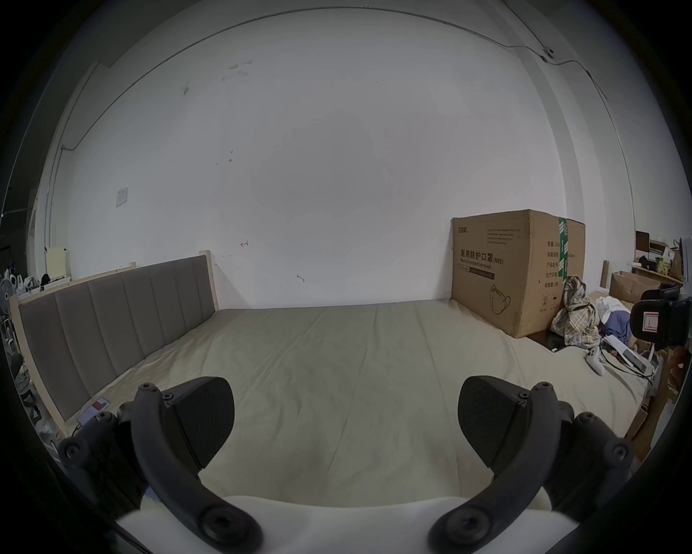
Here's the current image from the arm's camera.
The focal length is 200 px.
**State how much farther from the camera pixel x=326, y=346 is than pixel x=430, y=362. Measure in cm. Format: JSON**
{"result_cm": 13.8}

**State how much farther from the camera pixel x=328, y=372 is than pixel x=247, y=407. Measure in cm. Format: JSON**
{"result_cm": 15.8}

**State how much farther from the camera pixel x=234, y=163 is than pixel x=273, y=392. Measure in cm. Format: JSON**
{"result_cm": 54.7}

